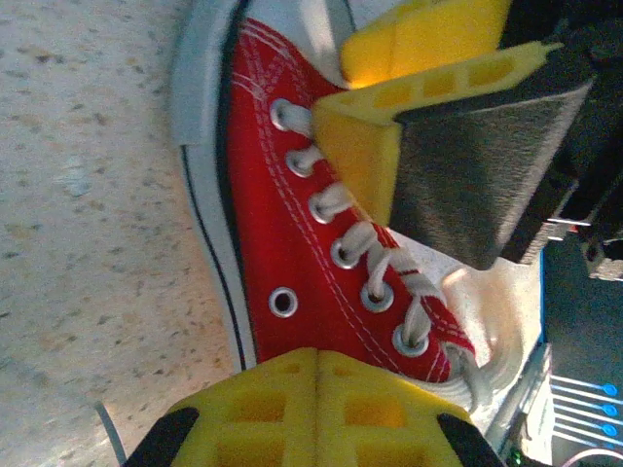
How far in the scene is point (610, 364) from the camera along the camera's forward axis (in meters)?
0.623

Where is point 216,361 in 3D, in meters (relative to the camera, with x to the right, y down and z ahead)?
(-0.036, 0.048, 0.142)

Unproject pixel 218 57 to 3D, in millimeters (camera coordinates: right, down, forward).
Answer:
(-27, -50, 108)

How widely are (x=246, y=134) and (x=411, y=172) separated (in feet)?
0.154

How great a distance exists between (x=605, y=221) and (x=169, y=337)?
13.1 centimetres

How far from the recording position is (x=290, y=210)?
0.111 m

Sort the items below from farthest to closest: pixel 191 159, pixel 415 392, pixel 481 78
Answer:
pixel 191 159 → pixel 481 78 → pixel 415 392

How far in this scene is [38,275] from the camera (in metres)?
0.099

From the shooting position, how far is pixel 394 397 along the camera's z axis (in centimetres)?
6.9

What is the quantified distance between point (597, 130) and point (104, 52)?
132 mm

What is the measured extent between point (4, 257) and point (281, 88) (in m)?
0.087

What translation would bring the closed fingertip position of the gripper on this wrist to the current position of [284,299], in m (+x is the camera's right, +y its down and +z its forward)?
(-0.009, -0.015, 0.017)

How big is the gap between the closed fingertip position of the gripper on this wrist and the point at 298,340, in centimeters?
1.7

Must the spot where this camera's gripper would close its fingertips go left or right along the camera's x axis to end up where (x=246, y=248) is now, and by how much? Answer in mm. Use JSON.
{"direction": "left", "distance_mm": 20}

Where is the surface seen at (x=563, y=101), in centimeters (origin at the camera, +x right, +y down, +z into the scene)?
(4.9, -2.6, 7.3)

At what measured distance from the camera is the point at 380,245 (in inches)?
4.60

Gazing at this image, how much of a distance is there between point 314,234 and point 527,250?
0.202 ft

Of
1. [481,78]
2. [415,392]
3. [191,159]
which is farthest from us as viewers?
[191,159]

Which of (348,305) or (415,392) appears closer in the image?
(415,392)

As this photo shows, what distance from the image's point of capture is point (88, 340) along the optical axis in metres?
0.108

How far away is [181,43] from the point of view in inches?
4.78

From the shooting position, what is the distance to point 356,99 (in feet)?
0.342

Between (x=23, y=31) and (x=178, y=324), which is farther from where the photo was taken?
(x=178, y=324)

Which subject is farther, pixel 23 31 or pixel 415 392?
pixel 23 31

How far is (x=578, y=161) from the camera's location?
92 millimetres

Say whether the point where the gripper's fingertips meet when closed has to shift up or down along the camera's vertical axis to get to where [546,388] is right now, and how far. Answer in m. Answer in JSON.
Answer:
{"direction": "down", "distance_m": 0.238}
